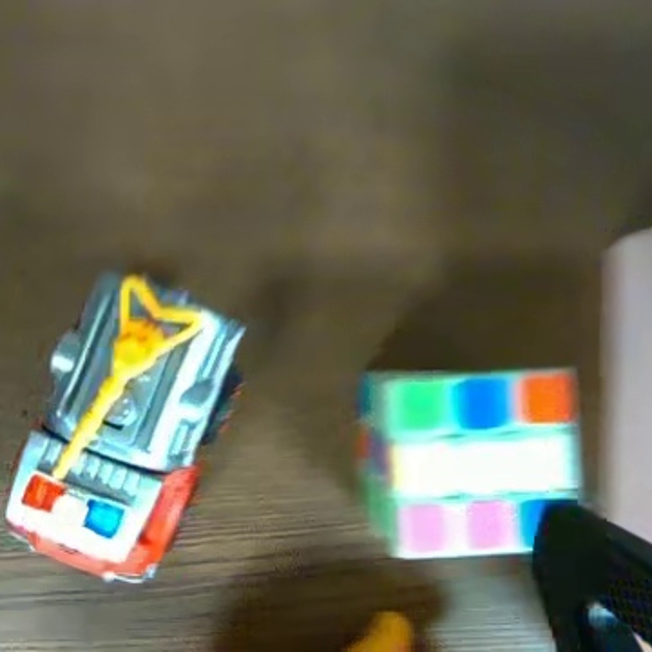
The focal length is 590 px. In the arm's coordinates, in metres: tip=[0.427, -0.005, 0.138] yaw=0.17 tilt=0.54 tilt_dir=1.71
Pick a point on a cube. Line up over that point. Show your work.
Cube: at (469, 437)
Going straight down, the gripper lands at: (251, 440)
Error right in the image ≈ 0.068 m
Error up in the image ≈ 0.008 m
Image right, in the arm's axes = (cos(yaw), sin(yaw)) = (cos(0.17), sin(0.17)) = (0.986, 0.169)
Image up, in the arm's axes = (-sin(yaw), cos(yaw)) = (-0.169, 0.986)
Move = error right · image right + error up · image up = 0.068 · (0.986, 0.169) + 0.008 · (-0.169, 0.986) = (0.066, 0.019) m
New position = tip + move = (0.427, -0.005) + (0.066, 0.019) = (0.493, 0.014) m
Length of the move = √(0.066² + 0.019²) = 0.069 m
Already lined up (within 0.02 m)? 0.069 ≥ 0.02, so no
